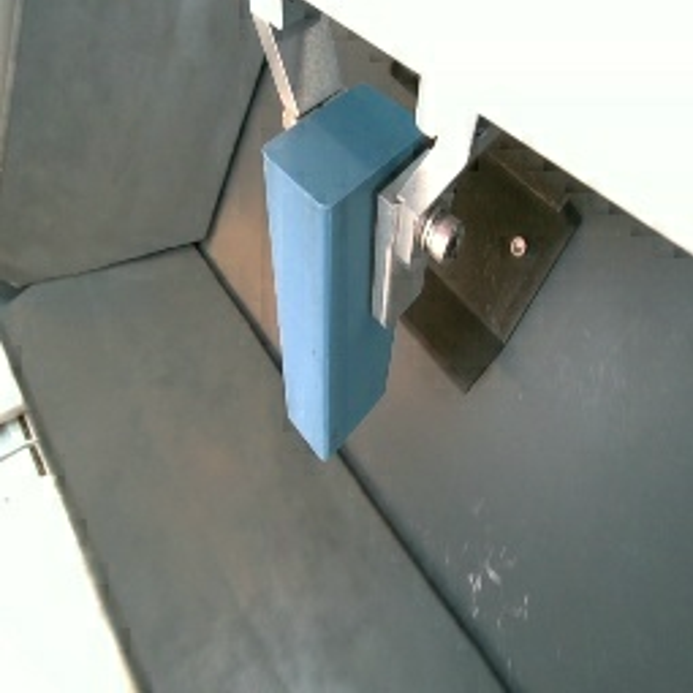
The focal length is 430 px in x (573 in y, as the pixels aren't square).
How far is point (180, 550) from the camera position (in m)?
0.353

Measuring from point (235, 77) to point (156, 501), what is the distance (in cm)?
30.6

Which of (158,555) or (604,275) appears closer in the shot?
(604,275)

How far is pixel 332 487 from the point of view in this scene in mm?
368

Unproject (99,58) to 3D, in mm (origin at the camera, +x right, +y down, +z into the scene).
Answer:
(-231, -202, 388)

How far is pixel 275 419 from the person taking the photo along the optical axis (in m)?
0.394

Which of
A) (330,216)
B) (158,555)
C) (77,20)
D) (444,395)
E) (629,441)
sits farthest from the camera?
(77,20)

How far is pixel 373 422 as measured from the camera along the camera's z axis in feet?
1.202

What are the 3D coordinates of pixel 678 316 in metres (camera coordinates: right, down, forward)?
(0.192, -0.013, 0.246)

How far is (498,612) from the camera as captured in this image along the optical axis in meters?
0.315

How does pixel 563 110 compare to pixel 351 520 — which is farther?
pixel 351 520

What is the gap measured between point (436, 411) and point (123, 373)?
0.306 meters

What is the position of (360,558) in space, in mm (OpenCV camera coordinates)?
(11, 130, 345)

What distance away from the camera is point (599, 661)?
280 mm

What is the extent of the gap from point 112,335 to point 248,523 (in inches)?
8.47

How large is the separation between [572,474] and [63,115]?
50.0 cm

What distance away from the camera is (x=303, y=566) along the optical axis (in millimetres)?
344

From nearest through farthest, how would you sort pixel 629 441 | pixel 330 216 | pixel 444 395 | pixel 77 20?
pixel 330 216
pixel 629 441
pixel 444 395
pixel 77 20

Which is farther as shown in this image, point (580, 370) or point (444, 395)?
point (444, 395)

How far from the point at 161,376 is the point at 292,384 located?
0.296m

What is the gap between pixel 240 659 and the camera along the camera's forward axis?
0.321 m

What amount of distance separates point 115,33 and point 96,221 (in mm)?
145

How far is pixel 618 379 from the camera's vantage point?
265 millimetres
